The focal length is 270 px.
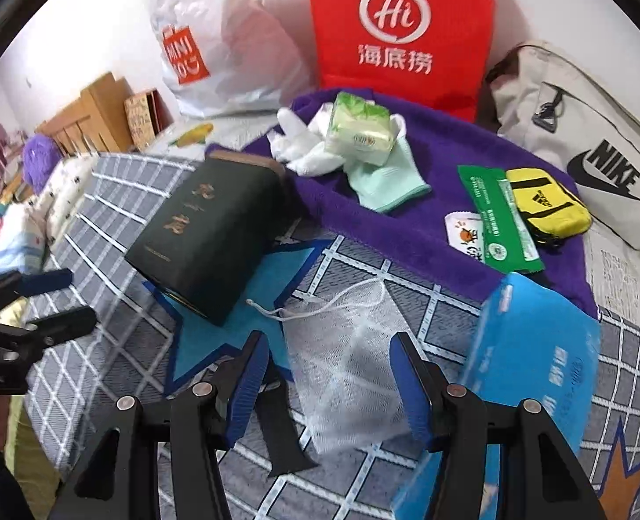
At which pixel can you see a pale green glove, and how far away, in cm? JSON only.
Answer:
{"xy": [385, 184], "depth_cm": 22.2}

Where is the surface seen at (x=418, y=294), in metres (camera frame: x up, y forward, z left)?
(-0.025, 0.187, -0.072)

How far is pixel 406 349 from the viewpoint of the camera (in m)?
0.10

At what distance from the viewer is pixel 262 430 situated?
0.14m

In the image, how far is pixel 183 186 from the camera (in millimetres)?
188

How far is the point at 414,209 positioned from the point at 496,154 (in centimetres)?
15.0

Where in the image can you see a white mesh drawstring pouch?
[345, 364]

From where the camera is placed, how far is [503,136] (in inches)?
10.67

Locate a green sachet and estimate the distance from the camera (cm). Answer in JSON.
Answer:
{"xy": [499, 219], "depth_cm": 19.6}

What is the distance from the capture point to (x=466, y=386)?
123 mm

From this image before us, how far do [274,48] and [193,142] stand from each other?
0.592 feet

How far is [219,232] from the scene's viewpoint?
0.532 ft

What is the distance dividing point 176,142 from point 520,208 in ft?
1.51

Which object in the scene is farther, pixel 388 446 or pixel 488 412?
pixel 388 446

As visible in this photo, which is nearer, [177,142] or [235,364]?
[235,364]

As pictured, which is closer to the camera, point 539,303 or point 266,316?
point 539,303

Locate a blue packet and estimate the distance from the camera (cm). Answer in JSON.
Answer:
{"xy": [530, 355], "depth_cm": 10.2}

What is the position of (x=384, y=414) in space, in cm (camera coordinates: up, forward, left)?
(-9.6, 14.6, -4.0)

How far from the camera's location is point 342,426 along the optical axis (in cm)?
14.4

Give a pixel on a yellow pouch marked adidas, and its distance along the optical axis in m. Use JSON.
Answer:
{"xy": [547, 206], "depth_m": 0.188}

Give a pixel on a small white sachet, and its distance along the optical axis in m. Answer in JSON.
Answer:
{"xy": [464, 237], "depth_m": 0.201}

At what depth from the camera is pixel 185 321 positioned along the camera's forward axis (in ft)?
0.64

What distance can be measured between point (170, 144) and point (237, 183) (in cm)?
28.3
